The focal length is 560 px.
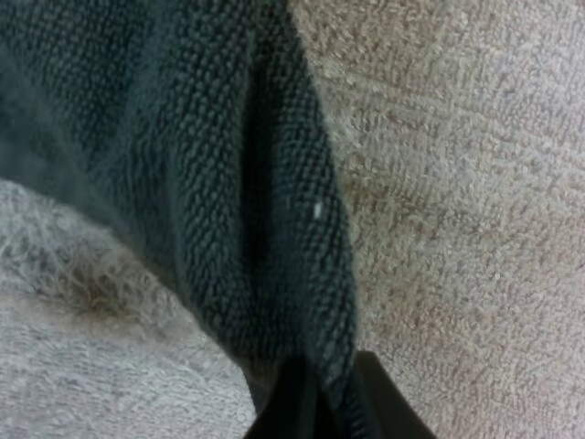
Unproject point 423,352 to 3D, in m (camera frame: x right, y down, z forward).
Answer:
(0.043, 0.043, 0.192)

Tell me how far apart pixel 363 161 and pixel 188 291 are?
0.222 ft

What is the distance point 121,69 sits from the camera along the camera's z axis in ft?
0.427

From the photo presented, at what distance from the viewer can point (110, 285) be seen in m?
0.164

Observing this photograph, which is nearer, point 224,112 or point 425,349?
point 224,112

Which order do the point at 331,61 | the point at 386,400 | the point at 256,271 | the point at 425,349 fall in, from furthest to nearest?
the point at 425,349, the point at 331,61, the point at 256,271, the point at 386,400

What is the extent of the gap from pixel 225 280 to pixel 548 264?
120 millimetres

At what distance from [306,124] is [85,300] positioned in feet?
0.293

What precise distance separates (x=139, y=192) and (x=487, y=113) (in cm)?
10.4

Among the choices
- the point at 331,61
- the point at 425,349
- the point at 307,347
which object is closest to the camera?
the point at 307,347

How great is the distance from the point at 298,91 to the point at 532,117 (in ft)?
0.280

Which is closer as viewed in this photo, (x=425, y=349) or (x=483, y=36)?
(x=483, y=36)

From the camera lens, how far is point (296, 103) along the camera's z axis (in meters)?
0.122

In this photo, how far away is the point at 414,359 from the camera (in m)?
0.192

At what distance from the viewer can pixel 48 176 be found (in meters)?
0.146

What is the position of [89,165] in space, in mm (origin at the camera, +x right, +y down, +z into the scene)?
(-51, -15, 135)

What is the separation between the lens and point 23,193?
150 mm

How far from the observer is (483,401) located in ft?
0.667

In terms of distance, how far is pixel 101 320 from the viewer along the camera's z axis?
0.550 feet

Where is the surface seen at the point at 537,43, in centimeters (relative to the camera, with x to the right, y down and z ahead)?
(6.9, -5.4, 16.3)

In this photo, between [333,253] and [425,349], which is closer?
[333,253]

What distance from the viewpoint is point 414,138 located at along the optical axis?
0.166 m
